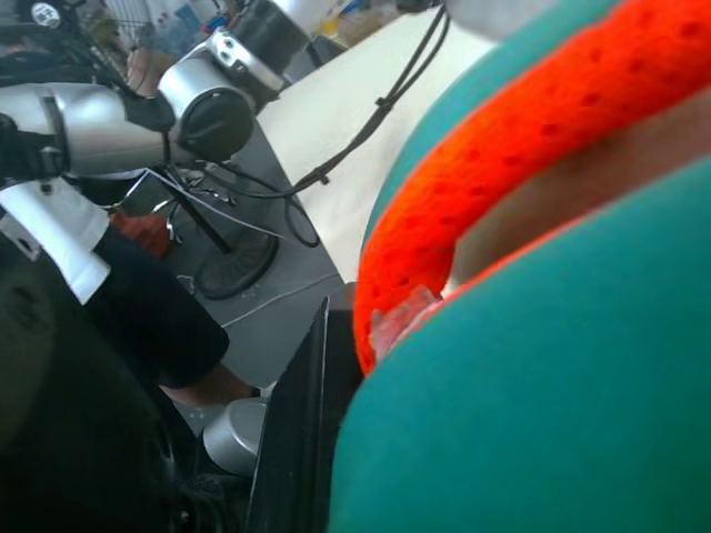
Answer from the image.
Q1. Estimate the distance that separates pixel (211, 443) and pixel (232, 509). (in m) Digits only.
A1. 0.089

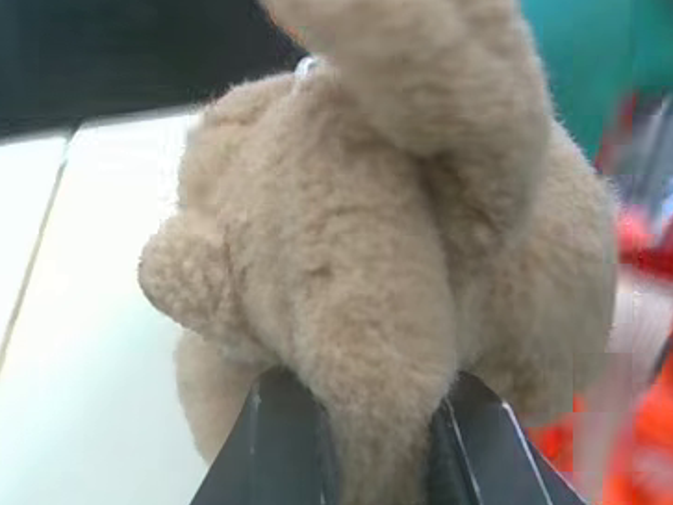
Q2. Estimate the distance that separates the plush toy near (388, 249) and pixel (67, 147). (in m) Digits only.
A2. 0.545

